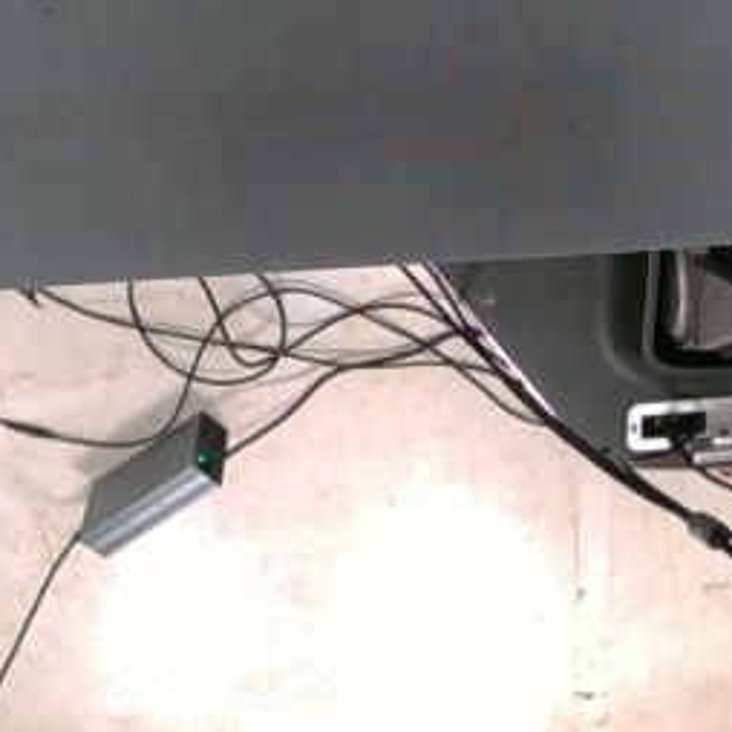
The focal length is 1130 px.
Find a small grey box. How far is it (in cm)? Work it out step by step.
Pixel: (148, 488)
Endpoints: (75, 535), (226, 435)
Span in the image = √((226 − 75)² + (535 − 435)²) = 181 px
True span ≈ 24.0 cm
Distance = focal length × true span ÷ span in the image = 1130 × 24.0 ÷ 181 = 149.8 cm
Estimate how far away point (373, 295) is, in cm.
133.0
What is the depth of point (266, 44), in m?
0.210
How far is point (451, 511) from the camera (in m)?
1.527
